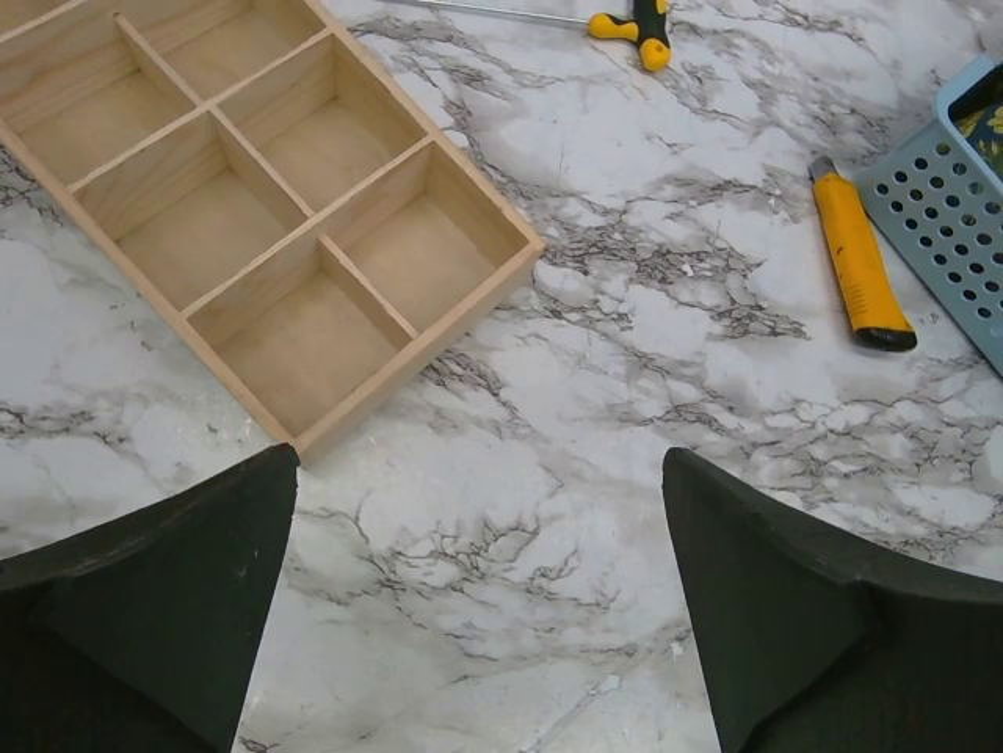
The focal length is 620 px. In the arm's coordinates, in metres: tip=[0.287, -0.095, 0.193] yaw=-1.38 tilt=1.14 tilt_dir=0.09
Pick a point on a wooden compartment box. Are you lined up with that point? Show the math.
Wooden compartment box: pixel (311, 234)
Where the gripper would land if lowered straight down: (418, 507)
Gap right in the picture ≈ -0.059 m
Gap up in the picture ≈ 0.123 m
Picture right, in the arm's axes = (cos(yaw), sin(yaw)) = (cos(-1.38), sin(-1.38)) = (0.190, -0.982)
Picture up, in the arm's axes = (-sin(yaw), cos(yaw)) = (0.982, 0.190)
Move = gap right × picture right + gap up × picture up = -0.059 × (0.190, -0.982) + 0.123 × (0.982, 0.190) = (0.110, 0.081) m
New position = tip + move = (0.287, -0.095) + (0.110, 0.081) = (0.397, -0.014) m
Distance to move = √(0.110² + 0.081²) = 0.137 m
Lined up (within 0.02 m)? 0.137 ≥ 0.02, so no
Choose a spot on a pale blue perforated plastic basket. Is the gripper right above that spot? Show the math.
Pale blue perforated plastic basket: pixel (931, 195)
Where the gripper would land if lowered straight down: (418, 507)
Gap right in the picture ≈ 0.303 m
Gap up in the picture ≈ 0.189 m
Picture right, in the arm's axes = (cos(yaw), sin(yaw)) = (cos(-1.38), sin(-1.38)) = (0.190, -0.982)
Picture up, in the arm's axes = (-sin(yaw), cos(yaw)) = (0.982, 0.190)
Move = gap right × picture right + gap up × picture up = 0.303 × (0.190, -0.982) + 0.189 × (0.982, 0.190) = (0.243, -0.262) m
New position = tip + move = (0.287, -0.095) + (0.243, -0.262) = (0.530, -0.357) m
Distance to move = √(0.243² + (-0.262)²) = 0.357 m
Lined up (within 0.02 m)? 0.357 ≥ 0.02, so no
